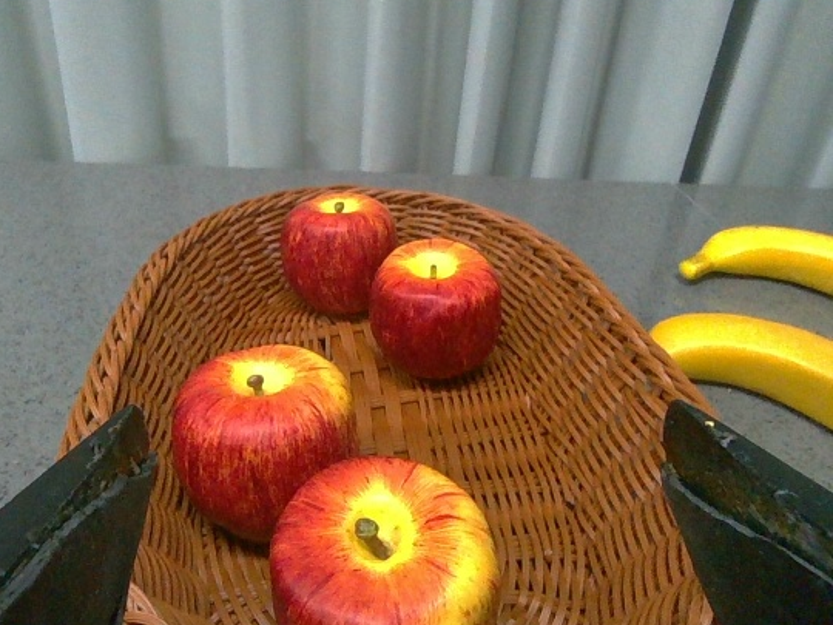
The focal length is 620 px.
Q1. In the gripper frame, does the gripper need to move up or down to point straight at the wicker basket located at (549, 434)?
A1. Go down.

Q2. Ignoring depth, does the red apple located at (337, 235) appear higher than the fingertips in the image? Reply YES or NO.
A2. YES.

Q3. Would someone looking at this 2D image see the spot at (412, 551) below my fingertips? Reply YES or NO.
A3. YES.

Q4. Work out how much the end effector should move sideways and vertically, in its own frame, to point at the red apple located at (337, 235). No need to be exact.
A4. It's 1 centimetre left and 8 centimetres down in the gripper's frame.

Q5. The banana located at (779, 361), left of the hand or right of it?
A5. The answer is right.

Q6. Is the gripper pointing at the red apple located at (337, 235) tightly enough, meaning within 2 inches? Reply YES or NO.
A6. NO

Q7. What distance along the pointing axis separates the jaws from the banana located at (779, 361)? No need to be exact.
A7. That'd be 19 centimetres.

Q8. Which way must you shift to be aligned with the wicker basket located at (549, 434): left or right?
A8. Right, that's it.

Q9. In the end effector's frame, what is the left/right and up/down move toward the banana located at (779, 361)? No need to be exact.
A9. The sideways and vertical offset from the gripper's axis to the banana located at (779, 361) is 23 centimetres right and 14 centimetres down.

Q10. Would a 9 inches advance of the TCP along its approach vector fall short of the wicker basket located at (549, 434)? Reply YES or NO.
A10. NO

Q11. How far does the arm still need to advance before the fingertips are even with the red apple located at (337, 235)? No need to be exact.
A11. About 23 centimetres, forward only.

